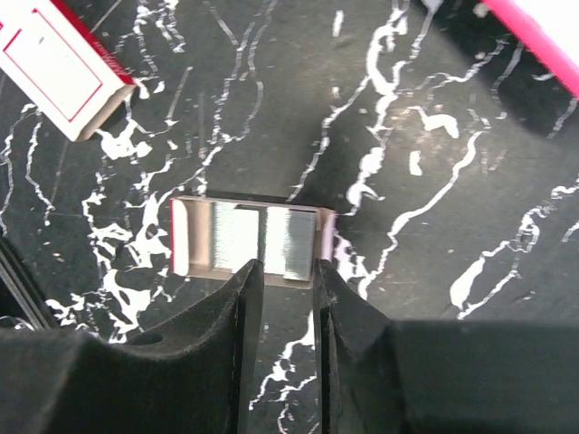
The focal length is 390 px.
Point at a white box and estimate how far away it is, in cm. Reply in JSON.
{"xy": [30, 33], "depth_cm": 17.0}
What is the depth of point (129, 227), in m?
0.20
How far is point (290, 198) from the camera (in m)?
0.19
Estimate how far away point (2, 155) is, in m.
0.20
